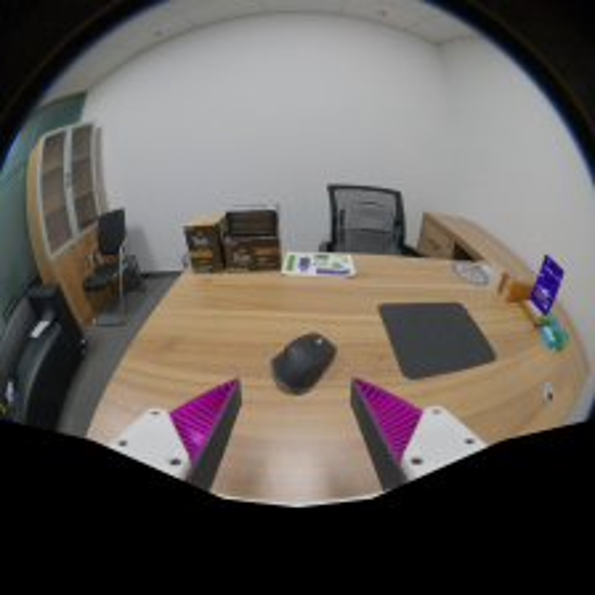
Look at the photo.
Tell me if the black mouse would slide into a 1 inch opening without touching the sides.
nope
